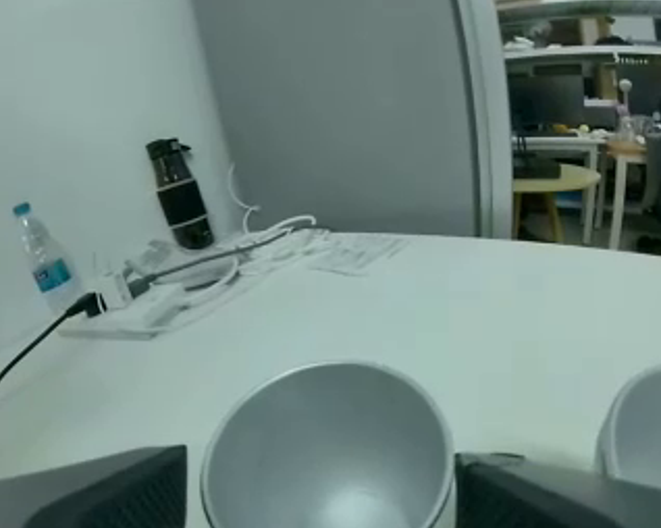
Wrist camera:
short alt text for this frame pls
Gripper view of cups on a white table
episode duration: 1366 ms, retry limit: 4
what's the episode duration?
The episode duration is 1366 ms.
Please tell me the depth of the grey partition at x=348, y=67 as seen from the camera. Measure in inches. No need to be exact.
20in
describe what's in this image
A wrist or gripper camera looks over a white table with grey-white cups up close, two bottles and a tangle of cables against the wall, and a cluttered work area in the background.
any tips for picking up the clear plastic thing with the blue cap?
Grip it gently around the body so the thin plastic doesn't crush, and keep clear of the nearby cables.
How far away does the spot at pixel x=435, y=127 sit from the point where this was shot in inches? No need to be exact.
19in
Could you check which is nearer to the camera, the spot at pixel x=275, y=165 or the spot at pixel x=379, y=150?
the spot at pixel x=379, y=150
